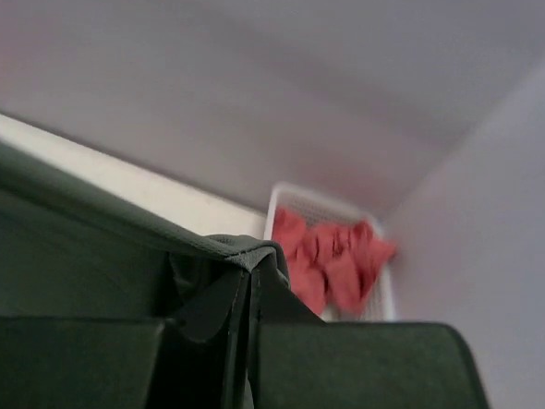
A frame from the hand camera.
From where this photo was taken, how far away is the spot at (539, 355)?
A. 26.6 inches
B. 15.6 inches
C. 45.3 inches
B

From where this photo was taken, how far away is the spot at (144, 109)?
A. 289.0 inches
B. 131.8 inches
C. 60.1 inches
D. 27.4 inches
D

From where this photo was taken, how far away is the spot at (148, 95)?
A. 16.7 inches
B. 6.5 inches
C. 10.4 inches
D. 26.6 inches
D

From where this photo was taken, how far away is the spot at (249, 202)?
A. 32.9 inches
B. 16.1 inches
A

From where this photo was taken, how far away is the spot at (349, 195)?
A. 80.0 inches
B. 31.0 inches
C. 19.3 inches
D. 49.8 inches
B

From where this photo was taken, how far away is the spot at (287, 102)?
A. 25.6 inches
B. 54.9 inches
A

